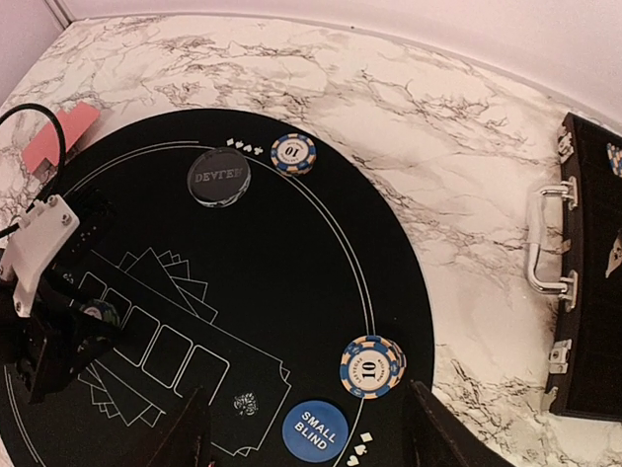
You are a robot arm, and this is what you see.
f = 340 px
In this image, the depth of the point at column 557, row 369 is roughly 205 millimetres.
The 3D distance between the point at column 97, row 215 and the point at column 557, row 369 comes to 348 millimetres.
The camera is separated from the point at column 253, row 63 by 371 millimetres.
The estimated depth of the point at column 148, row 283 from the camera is 276 millimetres.
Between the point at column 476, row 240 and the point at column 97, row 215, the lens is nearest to the point at column 97, row 215.
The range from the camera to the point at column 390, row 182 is 297 millimetres.
